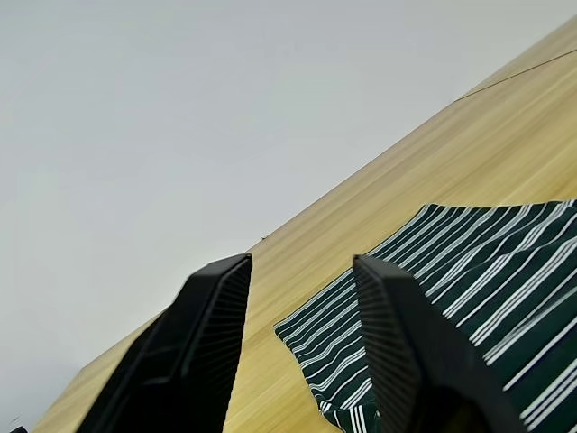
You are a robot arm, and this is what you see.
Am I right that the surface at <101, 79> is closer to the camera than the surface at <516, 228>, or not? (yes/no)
no
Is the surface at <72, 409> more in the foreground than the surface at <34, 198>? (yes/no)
yes
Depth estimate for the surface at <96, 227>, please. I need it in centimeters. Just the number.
67.1
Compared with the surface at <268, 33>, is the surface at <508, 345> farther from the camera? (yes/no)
no
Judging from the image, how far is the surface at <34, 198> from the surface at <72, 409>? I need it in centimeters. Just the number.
46.2
